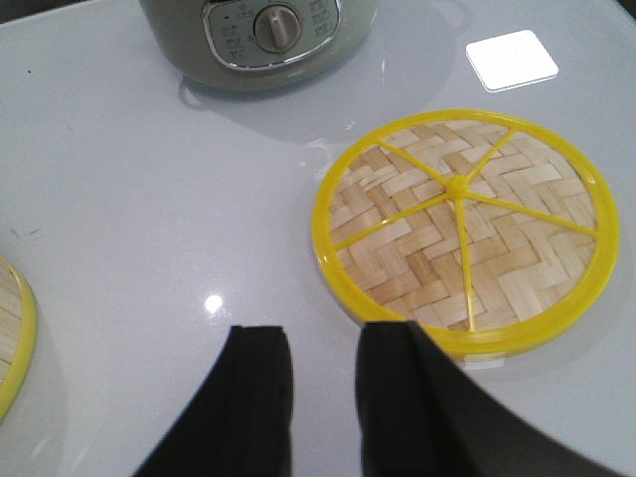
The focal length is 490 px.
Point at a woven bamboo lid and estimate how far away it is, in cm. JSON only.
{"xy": [467, 224], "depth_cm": 34.4}
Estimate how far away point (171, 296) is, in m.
0.391
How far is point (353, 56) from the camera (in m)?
0.525
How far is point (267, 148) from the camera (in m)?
0.468
